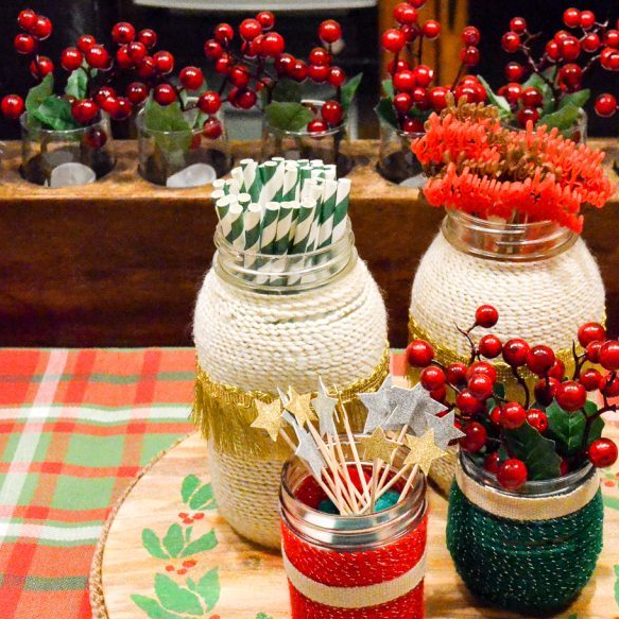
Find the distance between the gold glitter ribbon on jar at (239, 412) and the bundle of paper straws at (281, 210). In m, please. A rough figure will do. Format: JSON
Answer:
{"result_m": 0.12}
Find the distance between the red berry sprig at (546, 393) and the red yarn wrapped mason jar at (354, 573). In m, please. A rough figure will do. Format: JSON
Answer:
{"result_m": 0.14}
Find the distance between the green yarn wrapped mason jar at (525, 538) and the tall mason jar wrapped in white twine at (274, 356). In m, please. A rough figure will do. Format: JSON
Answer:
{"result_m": 0.16}
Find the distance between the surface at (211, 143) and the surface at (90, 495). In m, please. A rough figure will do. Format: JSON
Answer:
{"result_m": 0.27}
